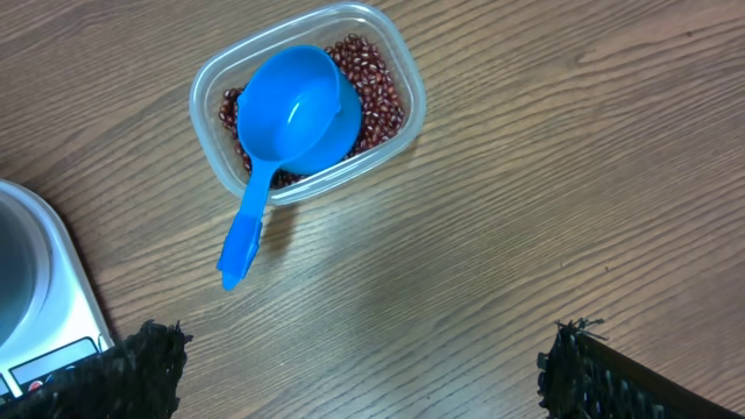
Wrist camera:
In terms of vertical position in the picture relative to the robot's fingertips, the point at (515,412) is further down.
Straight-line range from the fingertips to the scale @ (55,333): 13 inches.
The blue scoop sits 9 inches from the gripper's fingertips.
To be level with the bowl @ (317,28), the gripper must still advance 9 inches.
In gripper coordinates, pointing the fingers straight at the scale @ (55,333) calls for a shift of 10 inches left and 6 inches down.
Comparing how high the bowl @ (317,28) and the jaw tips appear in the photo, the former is higher.
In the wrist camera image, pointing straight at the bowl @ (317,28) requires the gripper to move up.
